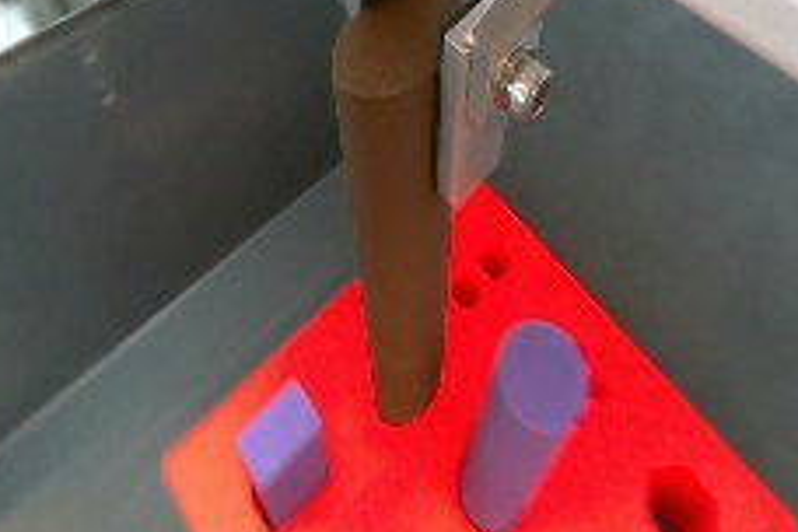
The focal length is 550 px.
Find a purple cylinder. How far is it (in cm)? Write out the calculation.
Position in the image: (537, 390)
Edges: (483, 417), (563, 442)
Apparent size = √((563 - 483)² + (442 - 417)²) = 84 px
Physical size ≈ 3.1 cm
Depth = focal length × physical size / apparent size = 550 × 3.1 / 84 = 20.3 cm
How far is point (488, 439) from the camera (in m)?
0.21
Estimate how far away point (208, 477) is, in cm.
27.2
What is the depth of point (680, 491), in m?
0.29
